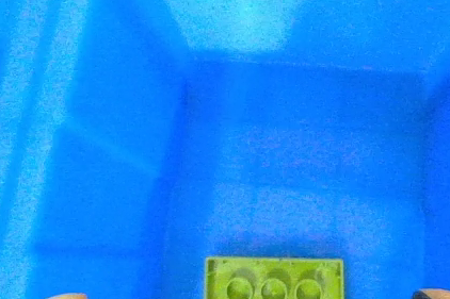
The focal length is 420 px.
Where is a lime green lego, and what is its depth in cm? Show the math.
Position in the image: (252, 294)
Opposite edges: (204, 293), (343, 296)
Size in pixels = sqrt((343 - 204)**2 + (296 - 293)**2) = 139 px
Real size ~ 6.4 cm
Depth = focal length * real size / size in pixels = 420 * 6.4 / 139 = 19.3 cm
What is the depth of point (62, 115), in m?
0.118
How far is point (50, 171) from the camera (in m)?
0.115
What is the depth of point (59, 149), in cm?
11.8
